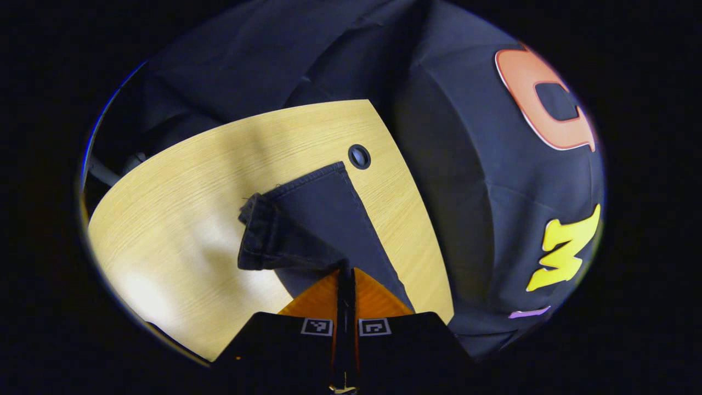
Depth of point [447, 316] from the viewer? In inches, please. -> Roughly 21.1 inches from the viewpoint.
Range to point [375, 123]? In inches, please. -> Somewhere near 16.8 inches.
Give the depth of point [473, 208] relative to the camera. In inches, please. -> About 16.3 inches.
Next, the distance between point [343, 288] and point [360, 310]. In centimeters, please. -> About 3.1 centimeters, straight-line.
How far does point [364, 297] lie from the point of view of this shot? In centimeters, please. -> It's roughly 9.7 centimeters from the lens.
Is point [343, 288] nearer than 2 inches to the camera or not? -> no
